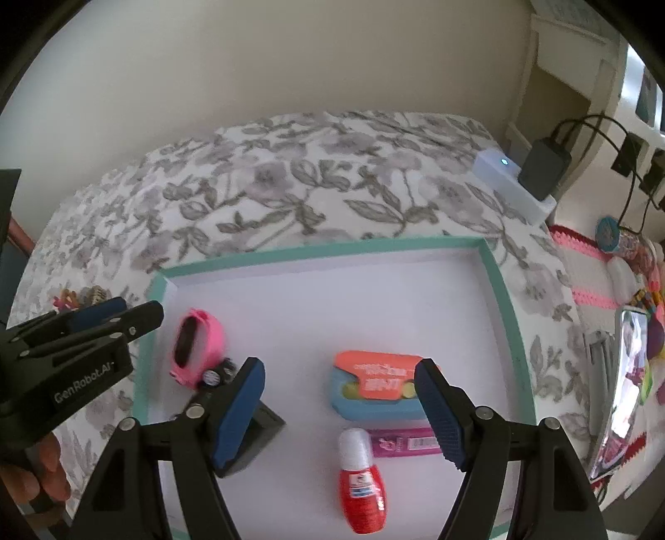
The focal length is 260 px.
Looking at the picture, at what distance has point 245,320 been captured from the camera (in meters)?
0.198

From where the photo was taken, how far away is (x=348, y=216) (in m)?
0.244

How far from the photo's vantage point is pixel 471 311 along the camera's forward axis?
0.187 metres

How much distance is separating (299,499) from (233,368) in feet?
0.347

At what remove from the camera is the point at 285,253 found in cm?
19.6

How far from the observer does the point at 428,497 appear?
0.127m

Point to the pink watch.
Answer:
(198, 347)

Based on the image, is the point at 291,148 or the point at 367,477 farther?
the point at 291,148

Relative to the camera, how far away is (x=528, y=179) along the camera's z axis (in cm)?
20.4

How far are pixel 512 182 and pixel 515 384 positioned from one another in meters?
0.223

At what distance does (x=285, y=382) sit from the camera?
174 millimetres

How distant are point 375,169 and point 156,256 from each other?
0.910ft

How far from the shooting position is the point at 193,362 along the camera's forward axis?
0.183 meters

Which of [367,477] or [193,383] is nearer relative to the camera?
[367,477]

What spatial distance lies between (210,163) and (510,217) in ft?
1.363

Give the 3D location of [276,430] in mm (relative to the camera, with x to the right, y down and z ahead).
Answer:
(-39, 89, 145)

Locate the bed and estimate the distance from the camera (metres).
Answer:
[315, 182], 0.268 metres

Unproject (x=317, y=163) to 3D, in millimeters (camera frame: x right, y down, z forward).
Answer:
(-24, -159, 285)

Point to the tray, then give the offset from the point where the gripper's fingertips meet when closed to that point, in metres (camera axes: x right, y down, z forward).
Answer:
(504, 299), offset (0.127, -0.031, 0.036)

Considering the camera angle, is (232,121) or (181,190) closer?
(181,190)
